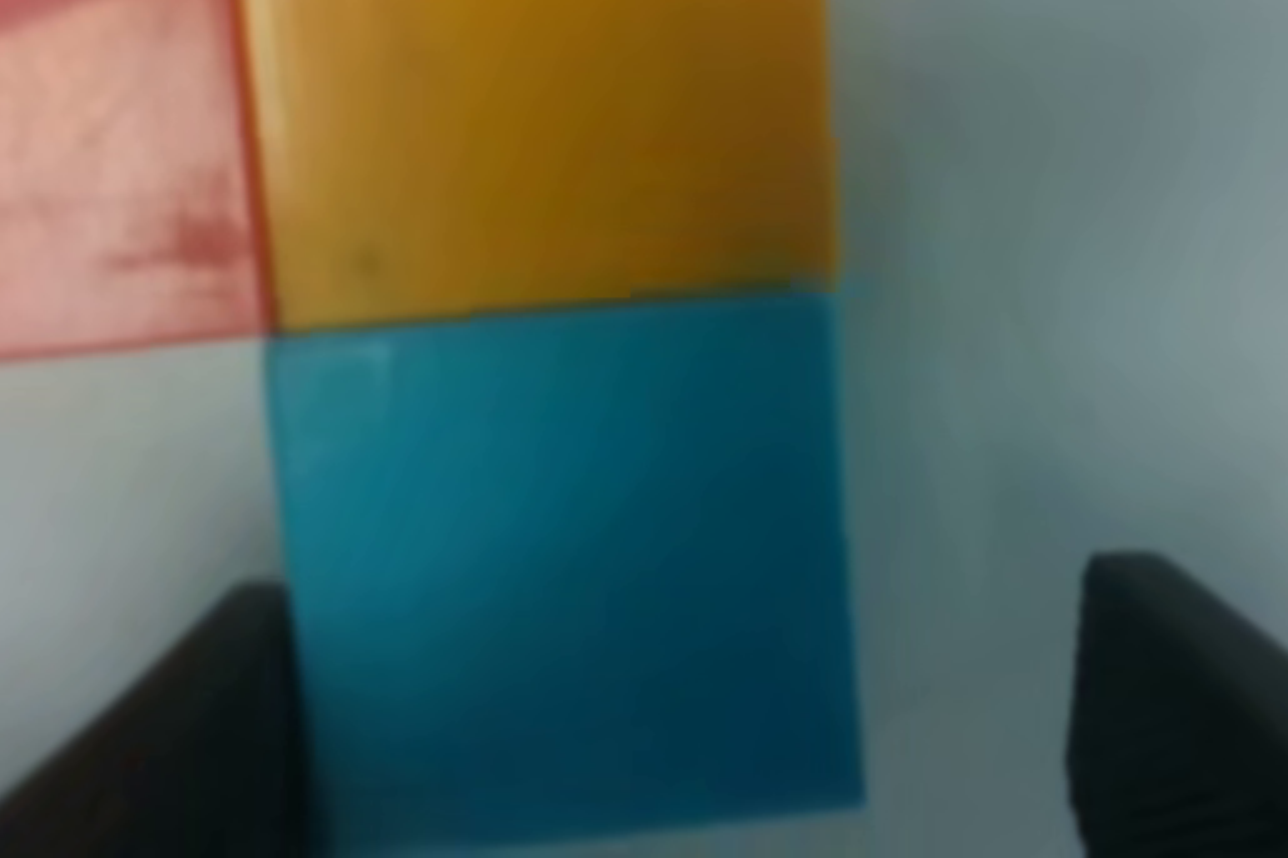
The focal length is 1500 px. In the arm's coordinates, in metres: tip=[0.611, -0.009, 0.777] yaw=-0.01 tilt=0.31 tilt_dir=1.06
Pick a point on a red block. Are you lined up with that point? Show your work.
Red block: pixel (43, 176)
Spot straight below the gripper: (683, 653)
Offset right in the picture: about -0.045 m
Offset up in the picture: about 0.039 m
Picture right, in the arm's axes = (cos(yaw), sin(yaw)) = (cos(-0.01), sin(-0.01)) = (1.000, -0.010)
Picture up, in the arm's axes = (-sin(yaw), cos(yaw)) = (0.010, 1.000)
Move = offset right * picture right + offset up * picture up = -0.045 * (1.000, -0.010) + 0.039 * (0.010, 1.000) = (-0.045, 0.039) m
Target = tip + move = (0.611, -0.009) + (-0.045, 0.039) = (0.566, 0.030) m
Length of the move = sqrt((-0.045)^2 + 0.039^2) = 0.060 m
Lined up (within 0.02 m)? 0.060 >= 0.02, so no
